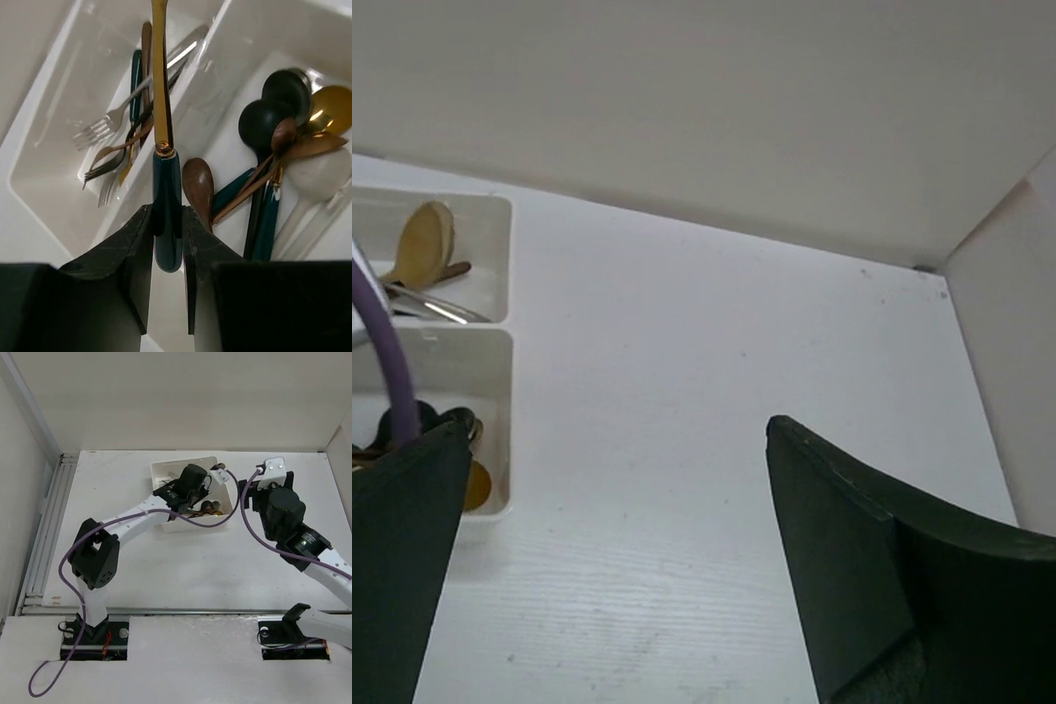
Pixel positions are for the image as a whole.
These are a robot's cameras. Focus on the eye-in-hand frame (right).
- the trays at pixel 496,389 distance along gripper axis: 7.9 inches
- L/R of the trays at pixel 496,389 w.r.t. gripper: Left
